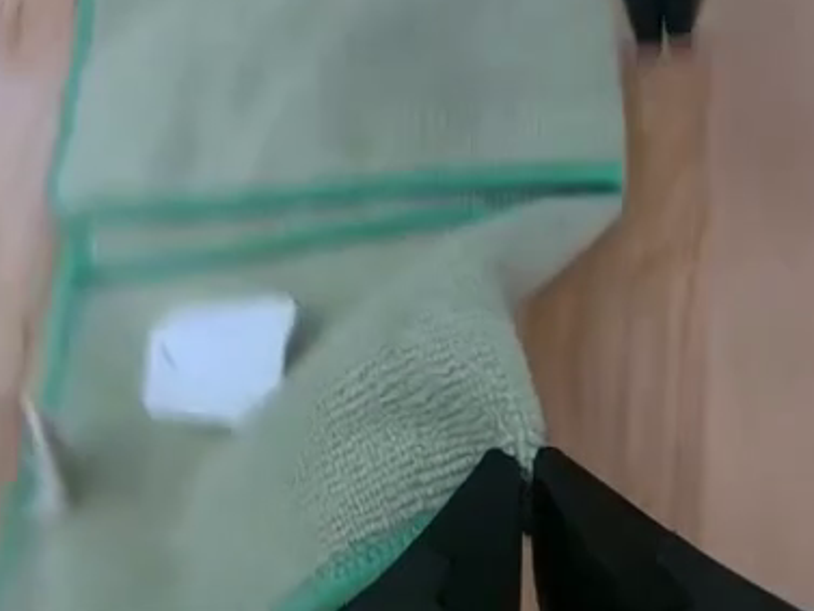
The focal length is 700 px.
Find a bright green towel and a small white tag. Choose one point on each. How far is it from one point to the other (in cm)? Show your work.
Bright green towel: at (342, 124), depth: about 21.5 cm
Small white tag: at (216, 350), depth: about 20.3 cm
Offset in the image plane: about 7.8 cm
Depth offset = 21.5 - 20.3 = 1.2 cm
Total distance = sqrt(offset in the image plane^2 + depth offset^2) = sqrt(7.8^2 + 1.2^2) = 7.9 cm
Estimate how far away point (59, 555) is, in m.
0.202
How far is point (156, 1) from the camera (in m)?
0.251
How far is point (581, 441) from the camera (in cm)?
17.5
